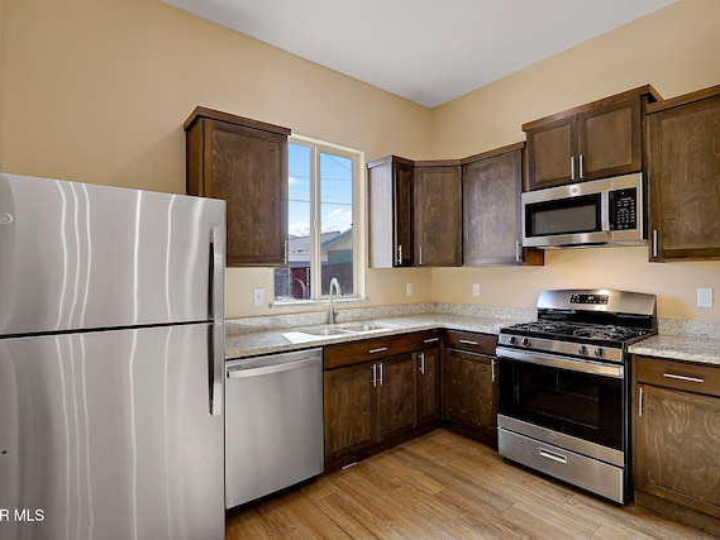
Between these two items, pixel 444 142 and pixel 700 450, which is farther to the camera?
pixel 444 142

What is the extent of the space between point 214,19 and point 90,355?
7.78ft

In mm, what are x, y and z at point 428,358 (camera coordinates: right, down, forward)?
(568, 734, 3239)

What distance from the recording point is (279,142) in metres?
2.67

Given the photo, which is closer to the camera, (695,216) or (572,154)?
(695,216)

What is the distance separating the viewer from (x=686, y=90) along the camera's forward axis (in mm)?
2558

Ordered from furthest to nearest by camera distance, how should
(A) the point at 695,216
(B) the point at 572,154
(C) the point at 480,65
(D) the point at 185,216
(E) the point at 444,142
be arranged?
(E) the point at 444,142 > (C) the point at 480,65 > (B) the point at 572,154 > (A) the point at 695,216 > (D) the point at 185,216

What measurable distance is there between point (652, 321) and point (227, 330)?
290cm

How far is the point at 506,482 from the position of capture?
255 centimetres

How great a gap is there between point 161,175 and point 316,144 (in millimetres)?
1345

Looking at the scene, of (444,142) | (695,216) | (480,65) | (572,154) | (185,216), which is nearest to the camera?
(185,216)

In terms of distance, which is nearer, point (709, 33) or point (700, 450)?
point (700, 450)

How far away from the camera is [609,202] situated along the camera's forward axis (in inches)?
100

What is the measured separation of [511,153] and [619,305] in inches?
54.8

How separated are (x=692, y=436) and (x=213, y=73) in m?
3.65

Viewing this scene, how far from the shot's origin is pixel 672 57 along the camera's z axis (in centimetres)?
263

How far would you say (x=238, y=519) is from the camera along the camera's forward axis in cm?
220

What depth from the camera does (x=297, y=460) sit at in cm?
242

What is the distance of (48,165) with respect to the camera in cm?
218

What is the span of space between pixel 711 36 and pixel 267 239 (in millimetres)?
3111

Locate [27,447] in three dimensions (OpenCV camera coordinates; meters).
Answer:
(-1.27, 0.68, 1.49)

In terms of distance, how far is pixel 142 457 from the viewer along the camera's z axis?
1.75 meters

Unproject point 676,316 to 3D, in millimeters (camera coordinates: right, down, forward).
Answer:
(2112, 313, 2605)
